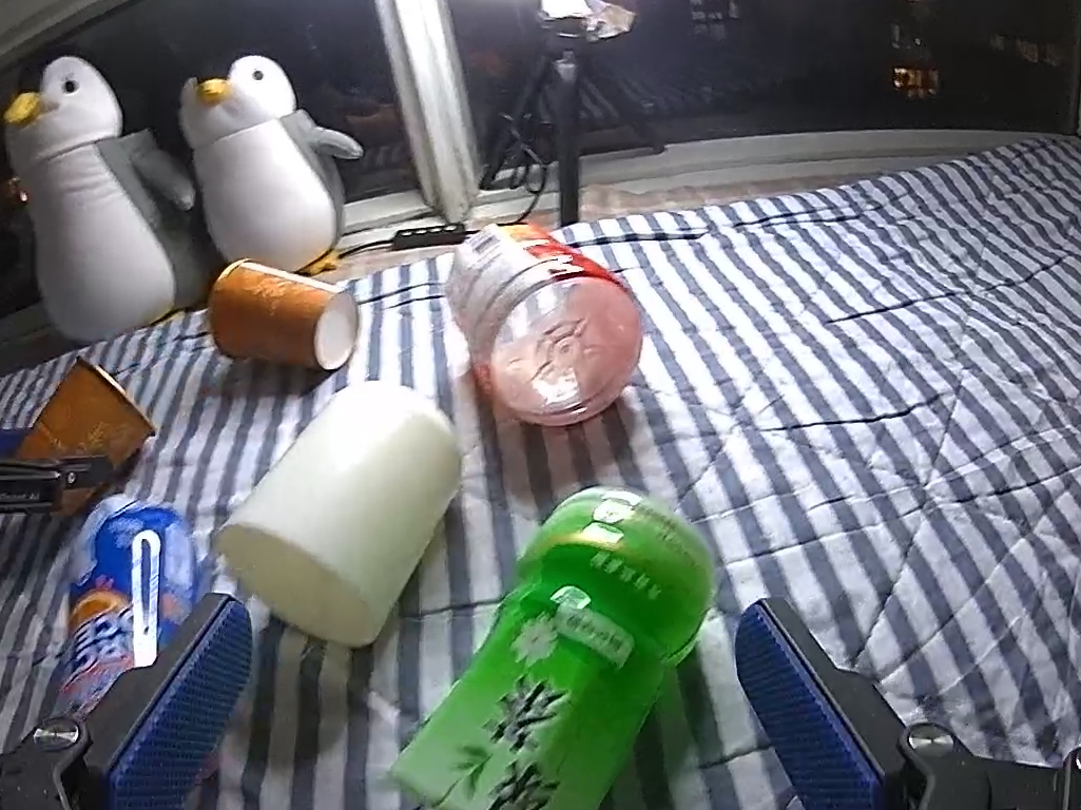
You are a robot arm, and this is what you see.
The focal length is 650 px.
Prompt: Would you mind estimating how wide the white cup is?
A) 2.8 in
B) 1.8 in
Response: A)

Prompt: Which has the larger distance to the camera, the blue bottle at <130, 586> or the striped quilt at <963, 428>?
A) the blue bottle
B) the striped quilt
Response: B)

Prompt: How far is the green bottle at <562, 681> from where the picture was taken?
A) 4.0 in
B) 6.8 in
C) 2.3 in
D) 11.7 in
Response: B)

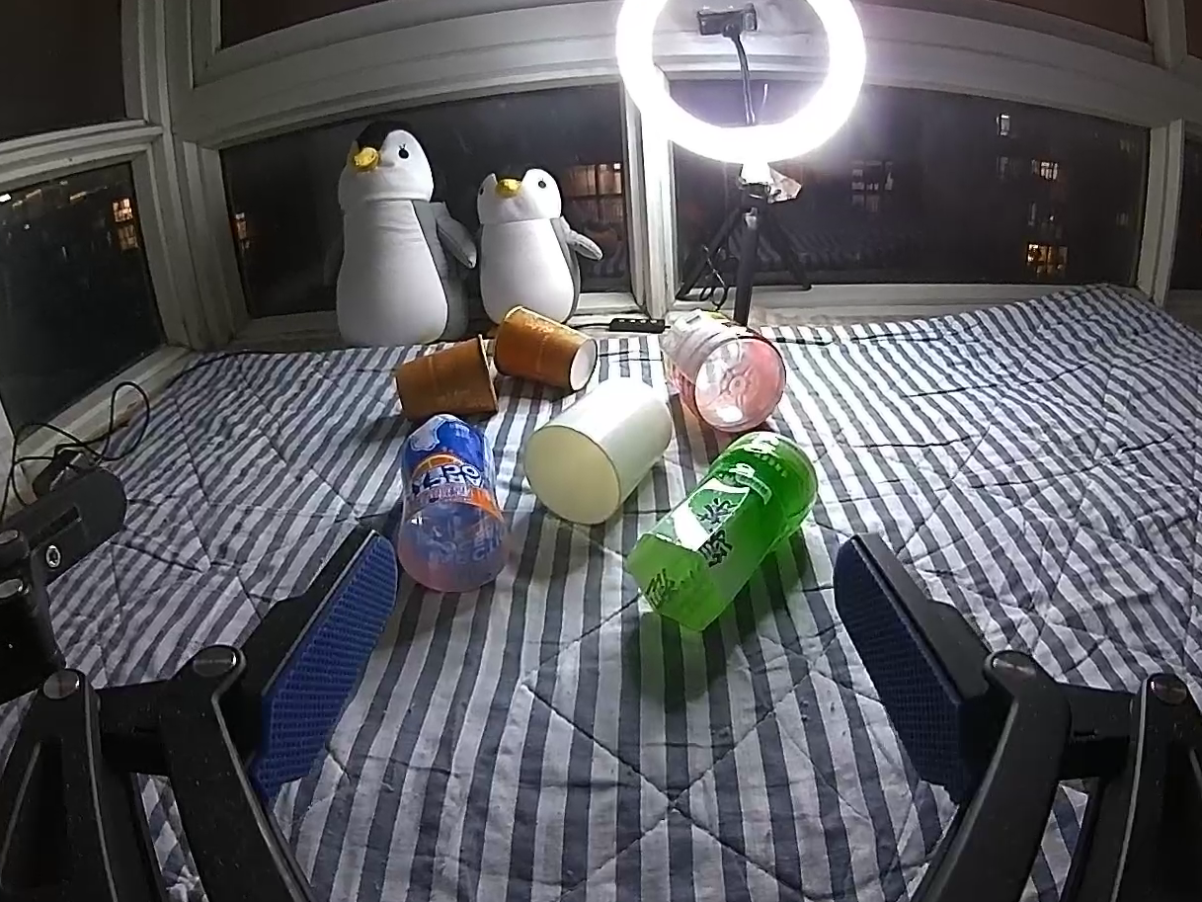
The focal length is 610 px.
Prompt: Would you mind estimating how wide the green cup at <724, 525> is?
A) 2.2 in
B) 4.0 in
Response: A)

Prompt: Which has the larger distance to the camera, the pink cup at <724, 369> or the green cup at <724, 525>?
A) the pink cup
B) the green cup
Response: A)

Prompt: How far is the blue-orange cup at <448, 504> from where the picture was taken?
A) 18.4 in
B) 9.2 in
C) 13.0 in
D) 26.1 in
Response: C)

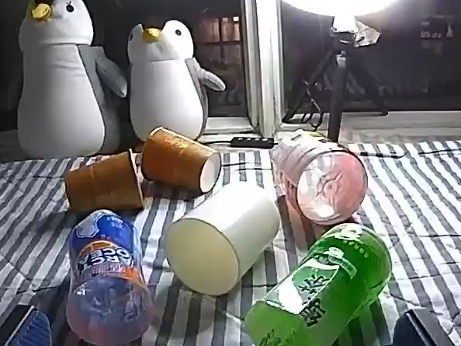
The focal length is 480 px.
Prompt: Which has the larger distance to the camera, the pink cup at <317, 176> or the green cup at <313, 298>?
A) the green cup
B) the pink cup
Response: B)

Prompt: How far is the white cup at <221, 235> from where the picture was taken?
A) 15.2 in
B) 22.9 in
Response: A)

